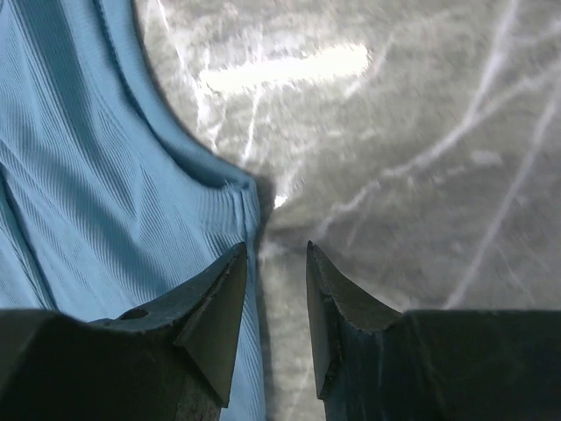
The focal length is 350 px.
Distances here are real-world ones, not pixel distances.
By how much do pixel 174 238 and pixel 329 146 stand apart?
9.6cm

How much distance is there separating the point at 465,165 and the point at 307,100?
60 mm

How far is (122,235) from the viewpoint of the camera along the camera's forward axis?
0.191 meters

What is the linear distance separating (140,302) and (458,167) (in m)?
0.176

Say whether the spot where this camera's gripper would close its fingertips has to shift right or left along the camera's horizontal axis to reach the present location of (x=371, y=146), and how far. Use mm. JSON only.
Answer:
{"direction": "right", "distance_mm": 36}

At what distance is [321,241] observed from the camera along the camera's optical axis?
149mm

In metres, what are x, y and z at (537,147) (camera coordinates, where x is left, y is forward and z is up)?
(-0.078, 0.106, 0.019)

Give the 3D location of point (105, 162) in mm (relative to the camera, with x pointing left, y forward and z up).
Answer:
(94, 177, 24)

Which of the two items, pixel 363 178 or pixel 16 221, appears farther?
pixel 16 221

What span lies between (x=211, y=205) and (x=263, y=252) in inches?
1.28

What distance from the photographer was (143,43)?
14.8cm

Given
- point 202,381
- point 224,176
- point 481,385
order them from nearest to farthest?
point 481,385 → point 202,381 → point 224,176

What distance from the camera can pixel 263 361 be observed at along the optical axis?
19.2 centimetres

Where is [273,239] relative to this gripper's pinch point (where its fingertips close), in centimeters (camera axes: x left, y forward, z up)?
(0.1, 0.9, 0.5)

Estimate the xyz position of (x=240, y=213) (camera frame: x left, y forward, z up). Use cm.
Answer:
(2.1, 15.4, -0.2)

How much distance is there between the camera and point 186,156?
6.19 inches

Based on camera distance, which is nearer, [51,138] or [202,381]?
[202,381]

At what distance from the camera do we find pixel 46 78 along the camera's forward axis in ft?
0.524

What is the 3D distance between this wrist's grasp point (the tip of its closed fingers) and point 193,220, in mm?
43

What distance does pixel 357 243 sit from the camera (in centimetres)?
14.3

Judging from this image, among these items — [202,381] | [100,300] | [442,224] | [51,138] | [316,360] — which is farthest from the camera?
[100,300]

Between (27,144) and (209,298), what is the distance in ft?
0.562

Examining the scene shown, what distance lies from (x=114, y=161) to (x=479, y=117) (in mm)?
164

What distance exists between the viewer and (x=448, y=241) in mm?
128

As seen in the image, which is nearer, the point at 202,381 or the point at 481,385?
the point at 481,385

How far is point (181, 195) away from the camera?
0.161m

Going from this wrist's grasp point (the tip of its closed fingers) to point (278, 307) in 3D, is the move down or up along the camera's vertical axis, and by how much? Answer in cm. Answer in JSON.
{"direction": "down", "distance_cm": 3.1}
